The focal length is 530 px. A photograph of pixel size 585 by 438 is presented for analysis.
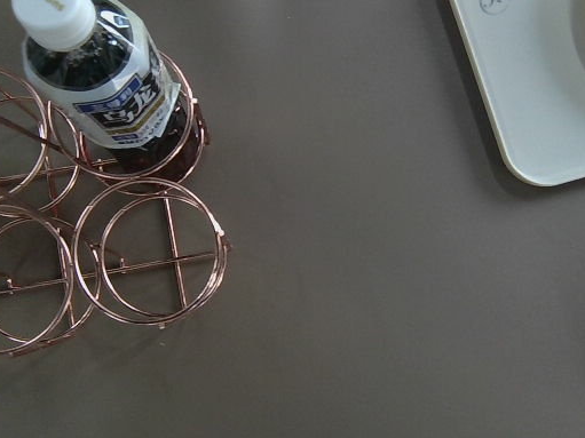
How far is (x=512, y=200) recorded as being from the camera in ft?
1.47

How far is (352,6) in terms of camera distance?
461 millimetres

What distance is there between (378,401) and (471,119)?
0.24m

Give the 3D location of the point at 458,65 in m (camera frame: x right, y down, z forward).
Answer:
(0.142, -0.131, 0.460)

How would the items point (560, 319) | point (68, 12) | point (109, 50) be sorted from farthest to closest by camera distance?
point (560, 319) > point (109, 50) > point (68, 12)

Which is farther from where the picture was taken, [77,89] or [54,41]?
[77,89]

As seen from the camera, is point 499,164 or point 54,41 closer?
point 54,41

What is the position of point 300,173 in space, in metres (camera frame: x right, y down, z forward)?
(0.007, -0.038, 0.438)

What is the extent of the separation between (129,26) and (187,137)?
96 millimetres

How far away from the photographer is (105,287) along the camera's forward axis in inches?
16.36

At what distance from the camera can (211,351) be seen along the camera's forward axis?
16.32 inches

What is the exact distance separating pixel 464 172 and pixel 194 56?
0.805 ft

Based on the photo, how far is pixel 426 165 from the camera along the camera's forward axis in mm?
447

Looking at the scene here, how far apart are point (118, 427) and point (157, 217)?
6.44 inches

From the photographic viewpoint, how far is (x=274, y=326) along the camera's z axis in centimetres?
42.1

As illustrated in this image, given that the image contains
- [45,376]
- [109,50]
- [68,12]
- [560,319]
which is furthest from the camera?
[560,319]

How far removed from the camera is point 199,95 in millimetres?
441

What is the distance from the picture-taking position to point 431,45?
461 mm

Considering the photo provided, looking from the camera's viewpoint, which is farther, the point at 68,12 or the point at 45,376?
the point at 45,376

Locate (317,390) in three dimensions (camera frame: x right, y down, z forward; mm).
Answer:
(20, 134, 416)

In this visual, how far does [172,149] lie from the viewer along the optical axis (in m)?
0.34

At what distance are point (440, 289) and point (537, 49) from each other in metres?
0.23

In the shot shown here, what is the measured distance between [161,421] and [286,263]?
0.508ft
